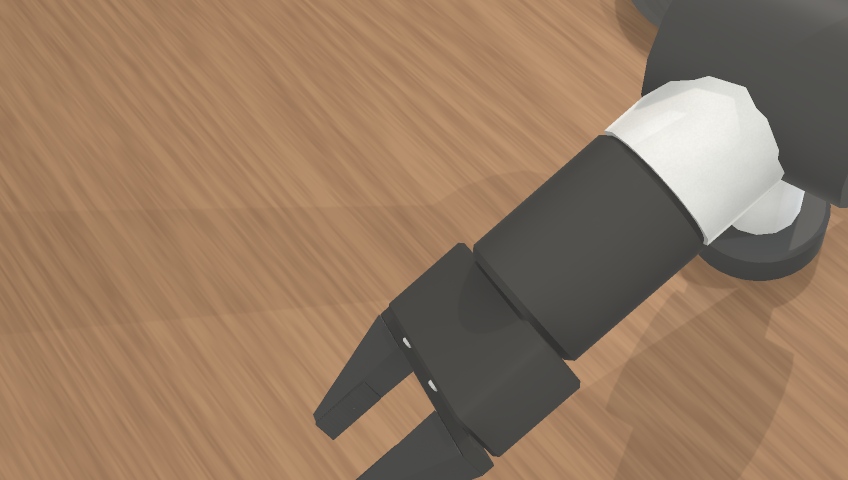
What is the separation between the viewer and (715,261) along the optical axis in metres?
0.85

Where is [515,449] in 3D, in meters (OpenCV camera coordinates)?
(0.066, 0.151, 0.808)

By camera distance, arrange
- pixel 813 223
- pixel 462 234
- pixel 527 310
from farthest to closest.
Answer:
pixel 462 234 → pixel 813 223 → pixel 527 310

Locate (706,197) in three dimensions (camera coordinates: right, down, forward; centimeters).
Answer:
(10.6, -1.6, 42.2)

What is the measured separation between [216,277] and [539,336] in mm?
557

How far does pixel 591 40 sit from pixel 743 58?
0.59 metres

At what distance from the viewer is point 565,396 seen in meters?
0.42

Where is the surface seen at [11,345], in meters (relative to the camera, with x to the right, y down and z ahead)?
(-0.339, 0.087, 0.921)

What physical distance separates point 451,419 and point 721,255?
467mm

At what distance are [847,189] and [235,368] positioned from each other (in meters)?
0.56

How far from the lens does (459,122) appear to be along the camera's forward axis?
974 mm

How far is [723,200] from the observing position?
1.391 feet

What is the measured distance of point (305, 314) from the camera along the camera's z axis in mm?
894

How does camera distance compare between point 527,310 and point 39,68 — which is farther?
point 39,68

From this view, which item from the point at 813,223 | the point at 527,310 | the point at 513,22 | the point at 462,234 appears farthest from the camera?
the point at 513,22

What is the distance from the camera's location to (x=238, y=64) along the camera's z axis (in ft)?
3.44

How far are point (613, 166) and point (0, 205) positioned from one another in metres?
0.73

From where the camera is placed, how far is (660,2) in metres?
1.00

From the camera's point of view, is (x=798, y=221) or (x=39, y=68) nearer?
(x=798, y=221)

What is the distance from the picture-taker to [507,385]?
0.41 m

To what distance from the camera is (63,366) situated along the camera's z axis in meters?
0.90

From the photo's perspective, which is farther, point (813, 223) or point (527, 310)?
point (813, 223)

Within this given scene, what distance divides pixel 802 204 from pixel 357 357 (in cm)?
47.7
